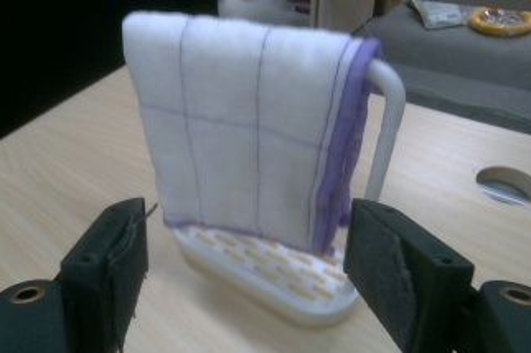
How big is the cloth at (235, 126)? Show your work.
Real span: about 12.9 cm
Opposite edges: (140, 109), (359, 149)
Span in pixels = sqrt((359 - 140)^2 + (149 - 109)^2) = 223 px
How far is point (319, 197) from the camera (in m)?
0.192
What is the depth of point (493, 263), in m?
0.279
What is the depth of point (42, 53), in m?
1.087
